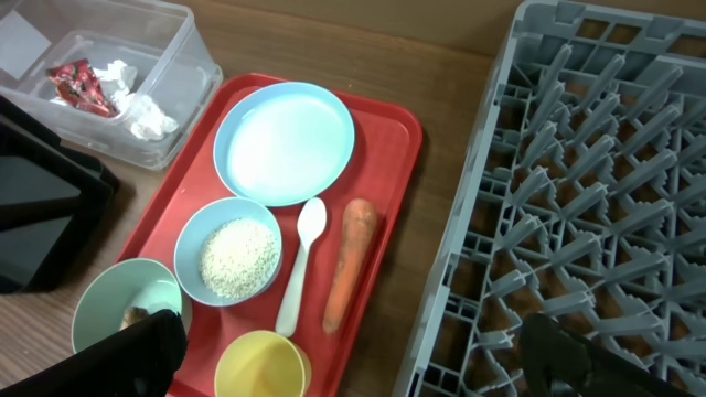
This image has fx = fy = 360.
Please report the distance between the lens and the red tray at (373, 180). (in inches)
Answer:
17.5 in
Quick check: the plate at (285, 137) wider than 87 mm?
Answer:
yes
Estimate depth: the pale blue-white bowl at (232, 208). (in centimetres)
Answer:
41.2 cm
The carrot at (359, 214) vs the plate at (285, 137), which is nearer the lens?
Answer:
the carrot
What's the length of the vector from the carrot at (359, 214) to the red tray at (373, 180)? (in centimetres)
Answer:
7.0 cm
